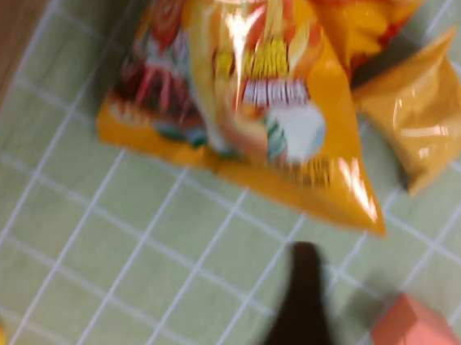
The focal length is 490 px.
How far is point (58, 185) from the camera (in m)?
0.315
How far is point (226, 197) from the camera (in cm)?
30.9
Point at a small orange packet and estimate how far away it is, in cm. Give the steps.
Position in the image: (421, 122)
Endpoints: (402, 62), (458, 155)
Apparent size = √((458 - 402)² + (155 - 62)²) = 109 px
True size ≈ 6.0 cm
Depth = focal length · true size / apparent size = 490 · 6.0 / 109 = 27.0 cm
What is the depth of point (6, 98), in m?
0.306
